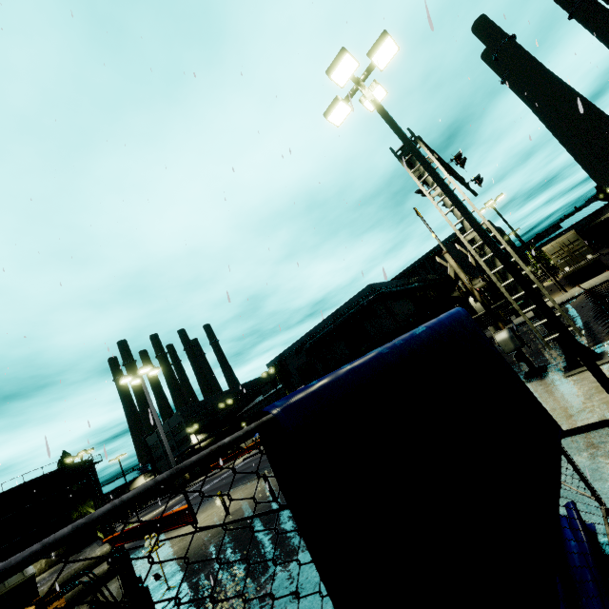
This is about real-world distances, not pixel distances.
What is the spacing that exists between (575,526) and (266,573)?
7.04 meters

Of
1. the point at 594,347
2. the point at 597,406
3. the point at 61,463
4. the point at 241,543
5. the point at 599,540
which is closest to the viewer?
the point at 599,540

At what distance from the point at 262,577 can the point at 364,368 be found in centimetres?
853

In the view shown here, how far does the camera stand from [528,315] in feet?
81.5

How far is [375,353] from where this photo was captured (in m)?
2.30

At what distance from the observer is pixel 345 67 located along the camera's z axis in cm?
787

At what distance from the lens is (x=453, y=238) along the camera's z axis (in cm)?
5688

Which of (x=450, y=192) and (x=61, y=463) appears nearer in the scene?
(x=450, y=192)

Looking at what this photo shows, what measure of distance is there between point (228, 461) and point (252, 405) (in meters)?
11.7

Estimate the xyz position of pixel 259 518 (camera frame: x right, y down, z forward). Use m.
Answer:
(-1.87, 8.84, 12.60)

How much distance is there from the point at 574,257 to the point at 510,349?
76.2 ft

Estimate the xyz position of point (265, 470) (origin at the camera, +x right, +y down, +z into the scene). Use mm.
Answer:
(-3184, 13718, 25156)

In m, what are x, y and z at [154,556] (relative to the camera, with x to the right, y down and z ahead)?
(-8.23, 13.82, 16.72)

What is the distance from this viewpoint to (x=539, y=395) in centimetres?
841

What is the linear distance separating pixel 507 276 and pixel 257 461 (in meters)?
34.2

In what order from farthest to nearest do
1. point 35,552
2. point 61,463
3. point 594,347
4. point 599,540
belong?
point 61,463
point 594,347
point 599,540
point 35,552

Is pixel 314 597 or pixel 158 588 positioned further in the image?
pixel 158 588

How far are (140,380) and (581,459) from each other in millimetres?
21876

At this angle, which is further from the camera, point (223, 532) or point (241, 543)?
point (223, 532)

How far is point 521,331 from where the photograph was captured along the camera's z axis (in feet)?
69.3

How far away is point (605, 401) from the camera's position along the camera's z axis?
628cm

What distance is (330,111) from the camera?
8.94 meters

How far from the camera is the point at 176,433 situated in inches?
2795
